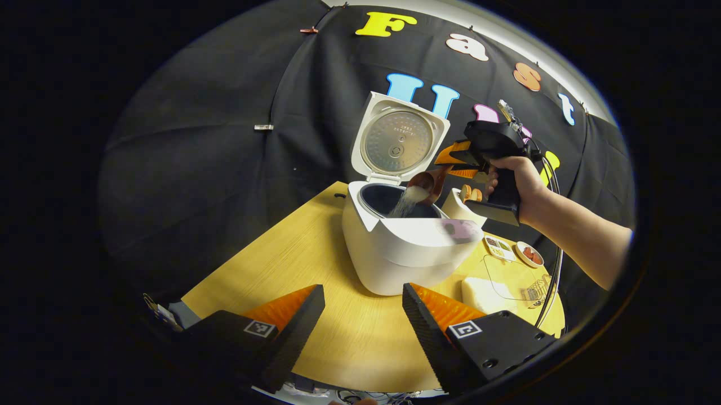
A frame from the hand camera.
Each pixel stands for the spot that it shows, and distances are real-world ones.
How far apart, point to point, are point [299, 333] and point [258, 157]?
approximately 89.1 centimeters
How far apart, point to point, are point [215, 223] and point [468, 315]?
approximately 91.3 centimeters
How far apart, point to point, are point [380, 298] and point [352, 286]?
approximately 6.3 centimeters
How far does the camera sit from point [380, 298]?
approximately 31.8 centimeters
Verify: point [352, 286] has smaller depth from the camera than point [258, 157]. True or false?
true
